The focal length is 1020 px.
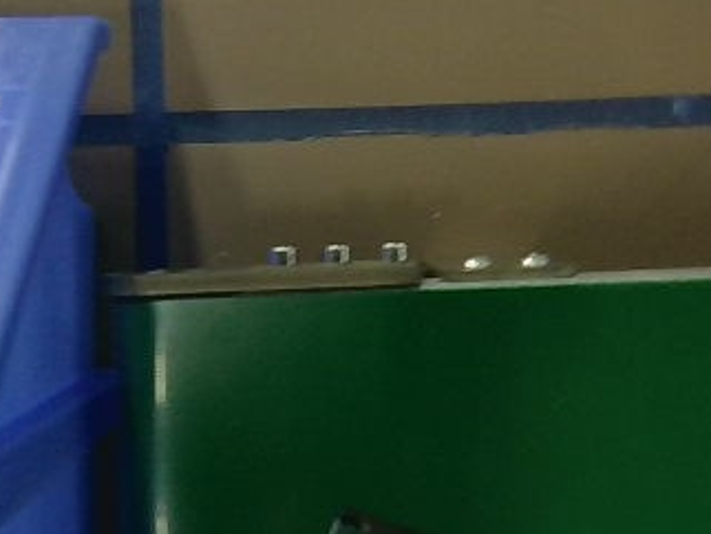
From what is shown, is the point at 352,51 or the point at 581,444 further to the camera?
the point at 352,51

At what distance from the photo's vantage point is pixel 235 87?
308mm

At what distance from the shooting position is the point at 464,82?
1.014ft

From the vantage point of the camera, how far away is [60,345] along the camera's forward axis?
26.0 centimetres

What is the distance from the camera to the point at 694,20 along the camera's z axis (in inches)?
12.16

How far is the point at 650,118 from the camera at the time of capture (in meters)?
0.310

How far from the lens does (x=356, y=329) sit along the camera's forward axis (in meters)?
0.249

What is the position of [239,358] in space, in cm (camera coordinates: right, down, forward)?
(-2.8, 2.2, 24.9)

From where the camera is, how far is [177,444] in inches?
9.88

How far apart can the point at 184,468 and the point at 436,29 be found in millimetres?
149

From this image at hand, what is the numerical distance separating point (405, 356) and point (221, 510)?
0.196 ft

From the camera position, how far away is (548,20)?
12.14 inches

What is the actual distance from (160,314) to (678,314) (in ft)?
0.414

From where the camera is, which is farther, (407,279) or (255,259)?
(255,259)

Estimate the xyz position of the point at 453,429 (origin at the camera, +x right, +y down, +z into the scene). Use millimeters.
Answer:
(24, 40, 251)

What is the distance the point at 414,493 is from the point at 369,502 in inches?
0.44

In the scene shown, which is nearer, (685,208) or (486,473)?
(486,473)

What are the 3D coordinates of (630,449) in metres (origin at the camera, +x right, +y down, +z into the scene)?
(0.067, 0.045, 0.251)

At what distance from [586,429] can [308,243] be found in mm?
104

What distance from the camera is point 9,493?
0.218 m
